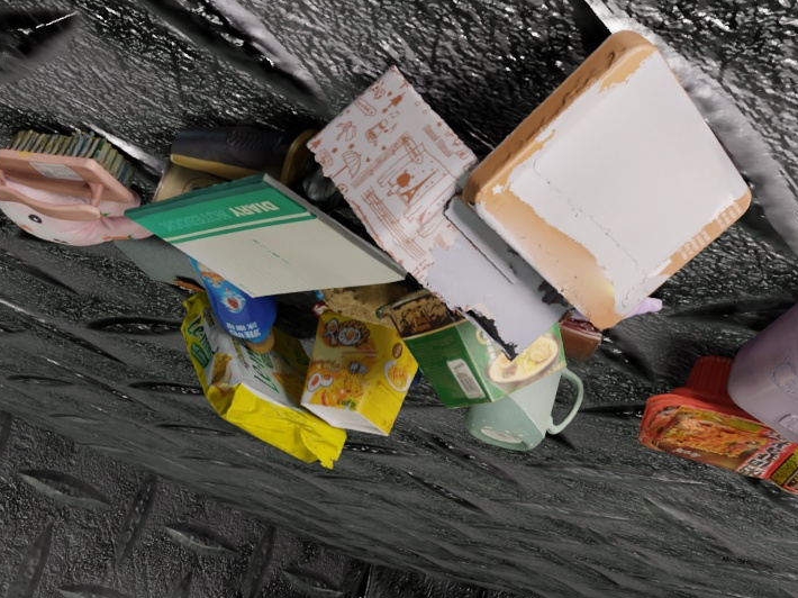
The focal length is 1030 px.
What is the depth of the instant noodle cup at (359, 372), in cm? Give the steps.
Edges: (375, 323), (345, 430)
Real size ≈ 11.7 cm
Size in the image = √((375 - 345)² + (430 - 323)²) = 111 px
Distance = focal length · real size / size in the image = 1030 · 11.7 / 111 = 108.6 cm
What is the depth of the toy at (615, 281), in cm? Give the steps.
Edges: (556, 272), (673, 272)
Real size ≈ 9.3 cm
Size in the image = 673 - 556 = 117 px
Distance = focal length · real size / size in the image = 1030 · 9.3 / 117 = 81.9 cm
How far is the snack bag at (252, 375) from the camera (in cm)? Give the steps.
Edges: (192, 294), (329, 469)
Real size ≈ 25.3 cm
Size in the image = √((329 - 192)² + (469 - 294)²) = 222 px
Distance = focal length · real size / size in the image = 1030 · 25.3 / 222 = 117.4 cm
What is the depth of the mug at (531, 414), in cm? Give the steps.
Edges: (470, 433), (583, 387)
Real size ≈ 12.4 cm
Size in the image = √((583 - 470)² + (433 - 387)²) = 122 px
Distance = focal length · real size / size in the image = 1030 · 12.4 / 122 = 104.7 cm
